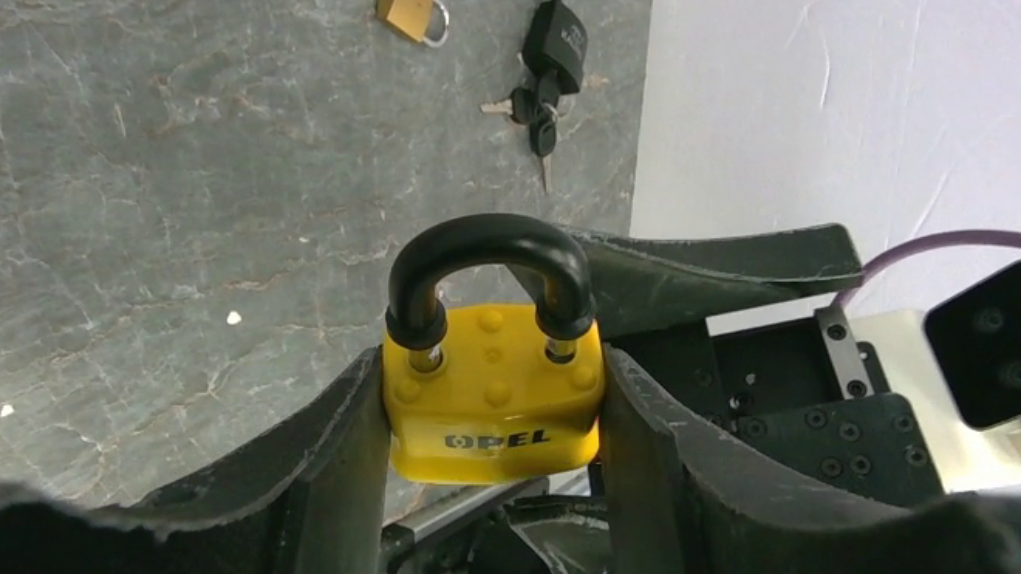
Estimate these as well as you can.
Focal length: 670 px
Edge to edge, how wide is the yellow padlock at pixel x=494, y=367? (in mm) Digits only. 42
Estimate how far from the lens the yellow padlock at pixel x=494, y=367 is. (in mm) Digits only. 127
